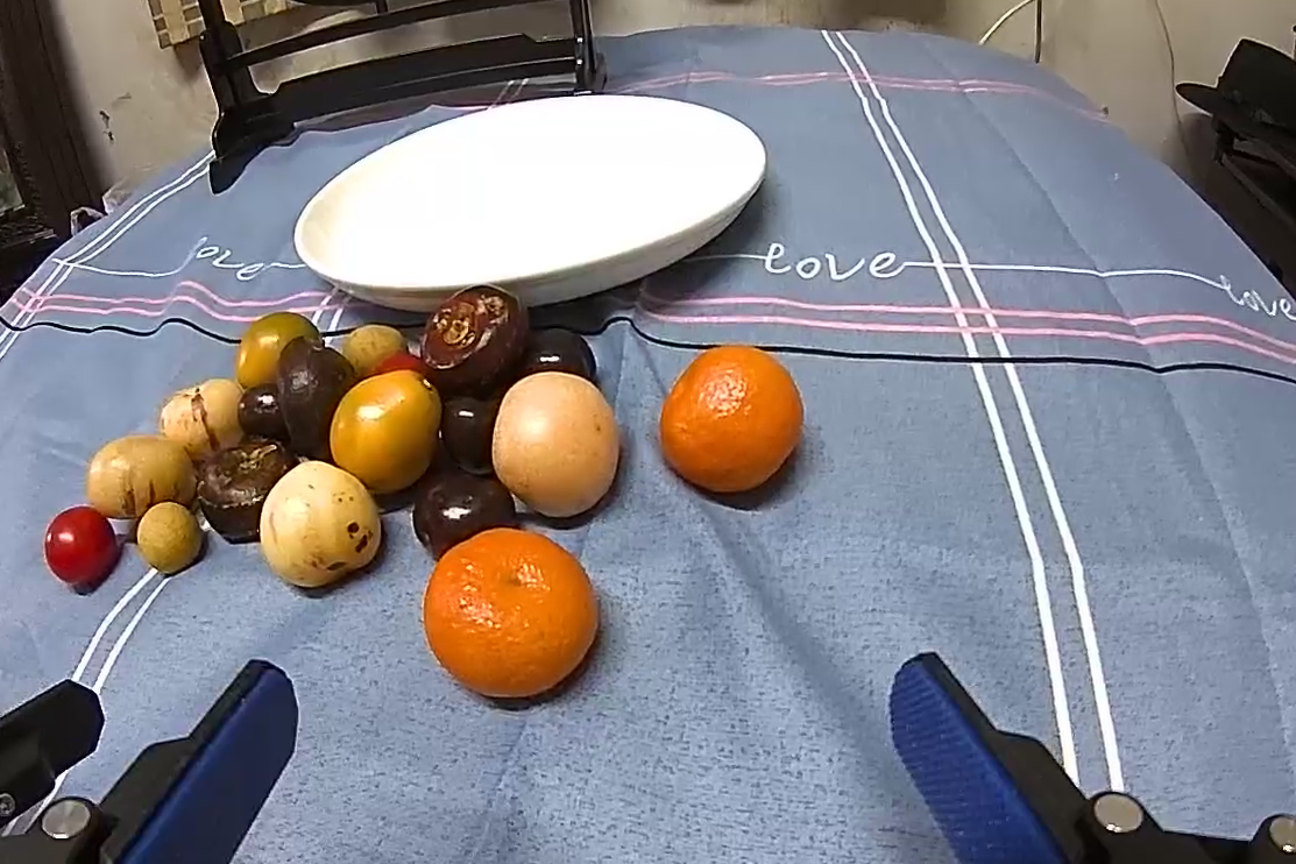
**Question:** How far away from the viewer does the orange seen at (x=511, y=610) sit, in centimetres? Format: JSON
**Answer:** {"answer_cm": 17.0}

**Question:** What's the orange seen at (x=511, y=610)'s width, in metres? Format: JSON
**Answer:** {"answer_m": 0.044}

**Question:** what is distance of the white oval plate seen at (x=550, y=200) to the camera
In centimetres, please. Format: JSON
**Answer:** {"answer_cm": 39.0}

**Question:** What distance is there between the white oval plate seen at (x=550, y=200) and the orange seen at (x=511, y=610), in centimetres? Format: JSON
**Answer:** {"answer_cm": 28.7}

